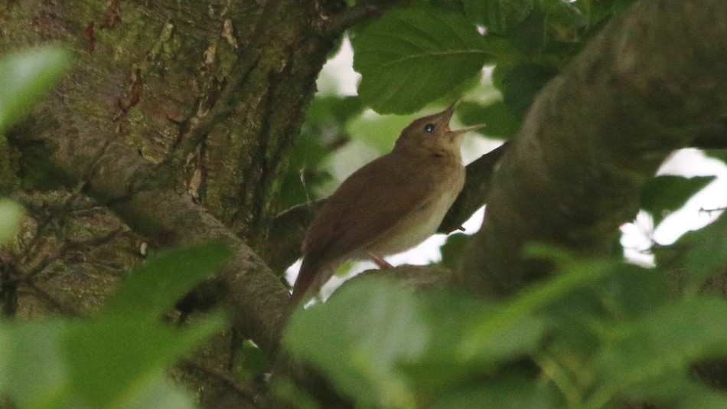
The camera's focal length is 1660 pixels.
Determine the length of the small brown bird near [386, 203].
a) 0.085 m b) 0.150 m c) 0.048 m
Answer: b
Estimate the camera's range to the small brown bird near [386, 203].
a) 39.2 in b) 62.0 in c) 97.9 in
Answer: a
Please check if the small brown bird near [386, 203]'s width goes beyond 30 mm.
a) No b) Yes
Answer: b
